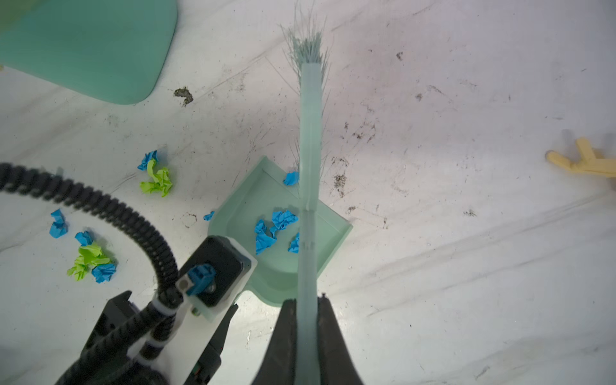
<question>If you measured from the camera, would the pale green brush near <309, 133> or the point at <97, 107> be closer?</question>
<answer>The pale green brush near <309, 133>.</answer>
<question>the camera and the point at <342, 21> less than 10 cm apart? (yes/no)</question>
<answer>No.</answer>
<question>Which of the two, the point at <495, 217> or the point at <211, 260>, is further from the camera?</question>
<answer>The point at <495, 217>.</answer>
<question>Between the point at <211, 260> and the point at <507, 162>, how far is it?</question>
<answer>32.7 cm.</answer>
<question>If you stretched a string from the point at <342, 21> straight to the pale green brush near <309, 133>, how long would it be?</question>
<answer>27.2 cm.</answer>
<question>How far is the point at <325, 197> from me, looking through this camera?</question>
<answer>28.0 cm.</answer>
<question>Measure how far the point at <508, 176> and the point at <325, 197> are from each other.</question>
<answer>21.5 cm.</answer>
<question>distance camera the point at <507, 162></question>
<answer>25.4 cm.</answer>
